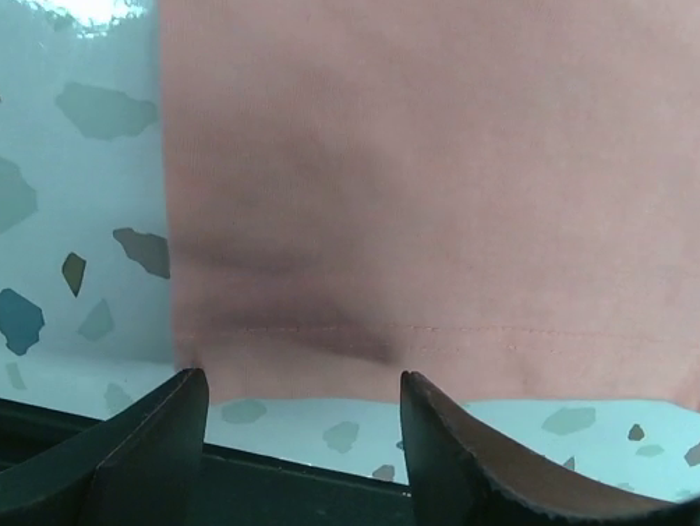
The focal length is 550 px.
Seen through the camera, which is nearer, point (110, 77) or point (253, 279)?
point (110, 77)

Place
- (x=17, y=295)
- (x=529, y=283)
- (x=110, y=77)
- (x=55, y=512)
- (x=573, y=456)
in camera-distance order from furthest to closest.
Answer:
1. (x=573, y=456)
2. (x=529, y=283)
3. (x=17, y=295)
4. (x=110, y=77)
5. (x=55, y=512)

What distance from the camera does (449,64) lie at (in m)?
0.12

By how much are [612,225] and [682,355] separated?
6.4 centimetres

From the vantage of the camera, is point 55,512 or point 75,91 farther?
point 75,91

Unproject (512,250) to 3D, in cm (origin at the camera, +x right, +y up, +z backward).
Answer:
(4.3, 0.3, -14.8)

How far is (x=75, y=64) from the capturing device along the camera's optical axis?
10.9cm

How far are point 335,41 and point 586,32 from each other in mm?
54

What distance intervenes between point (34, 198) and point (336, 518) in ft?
0.49

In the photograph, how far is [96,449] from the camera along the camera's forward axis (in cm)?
8.7

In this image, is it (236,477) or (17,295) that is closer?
(17,295)

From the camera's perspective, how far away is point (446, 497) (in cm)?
9.0

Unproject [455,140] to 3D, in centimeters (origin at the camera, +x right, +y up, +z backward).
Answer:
(2.4, 2.8, -12.9)

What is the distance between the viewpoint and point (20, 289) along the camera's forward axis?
13.4 cm

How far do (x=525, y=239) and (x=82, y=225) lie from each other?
4.39 inches

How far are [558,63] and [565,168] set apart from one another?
26mm

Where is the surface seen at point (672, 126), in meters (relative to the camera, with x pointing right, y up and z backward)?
(0.078, 0.033, -0.135)

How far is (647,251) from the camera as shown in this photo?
6.08 inches

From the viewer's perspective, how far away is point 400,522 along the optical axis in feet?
0.67

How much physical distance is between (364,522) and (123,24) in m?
0.18

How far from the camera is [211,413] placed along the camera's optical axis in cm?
16.5

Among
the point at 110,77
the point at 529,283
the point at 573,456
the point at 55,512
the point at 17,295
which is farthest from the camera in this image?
the point at 573,456

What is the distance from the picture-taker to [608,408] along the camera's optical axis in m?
0.19
